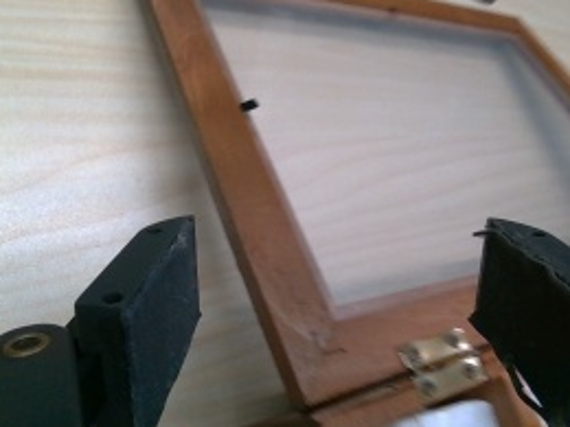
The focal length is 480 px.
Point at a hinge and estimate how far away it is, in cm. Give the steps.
Pixel: (441, 358)
Opposite edges: (430, 337), (458, 392)
Span in pixels = sqrt((458 - 430)**2 + (392 - 337)**2) = 62 px
True span ~ 1.6 cm
Depth = focal length * true span / span in pixels = 480 * 1.6 / 62 = 12.4 cm
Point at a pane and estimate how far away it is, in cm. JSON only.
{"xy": [424, 134], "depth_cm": 25.1}
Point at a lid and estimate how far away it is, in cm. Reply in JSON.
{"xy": [397, 123], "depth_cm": 24.5}
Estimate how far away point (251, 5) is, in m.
0.221
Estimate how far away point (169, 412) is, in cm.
14.1
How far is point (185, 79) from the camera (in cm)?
15.8
